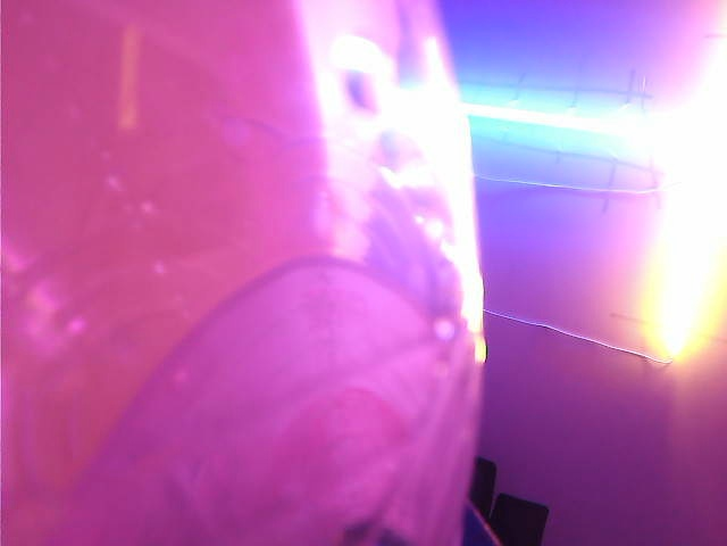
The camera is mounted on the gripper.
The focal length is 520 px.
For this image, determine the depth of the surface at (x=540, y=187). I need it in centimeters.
About 157.9 centimeters

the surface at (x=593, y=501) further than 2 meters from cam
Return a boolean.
False

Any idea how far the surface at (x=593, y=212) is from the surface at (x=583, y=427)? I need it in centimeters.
About 66.5 centimeters

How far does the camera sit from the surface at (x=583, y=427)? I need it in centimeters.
About 161.8 centimeters

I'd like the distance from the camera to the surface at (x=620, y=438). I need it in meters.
About 1.591 meters

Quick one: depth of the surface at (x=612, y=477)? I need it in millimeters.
About 1608 millimeters

